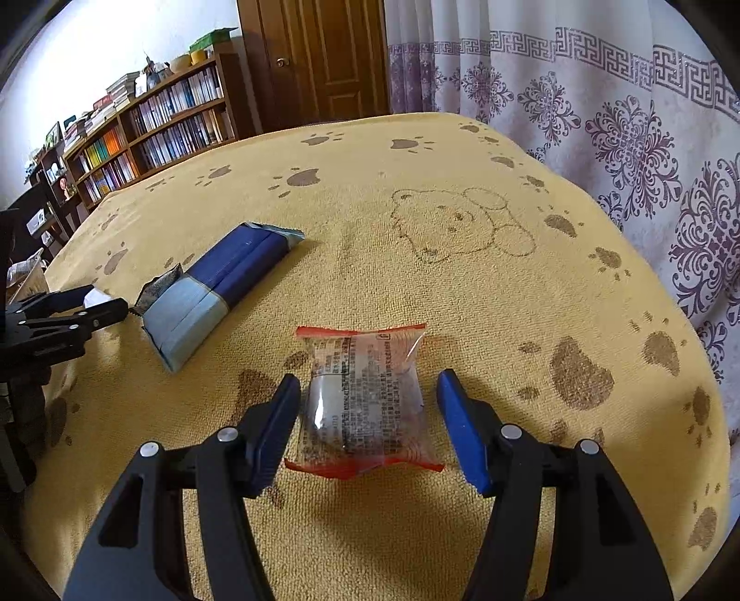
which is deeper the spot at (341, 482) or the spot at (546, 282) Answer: The spot at (546, 282).
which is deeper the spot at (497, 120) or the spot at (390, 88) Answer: The spot at (390, 88).
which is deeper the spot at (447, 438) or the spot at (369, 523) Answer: The spot at (447, 438).
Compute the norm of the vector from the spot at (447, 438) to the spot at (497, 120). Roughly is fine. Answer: Approx. 60 centimeters.
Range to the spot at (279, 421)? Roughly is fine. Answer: Approx. 9 centimeters.
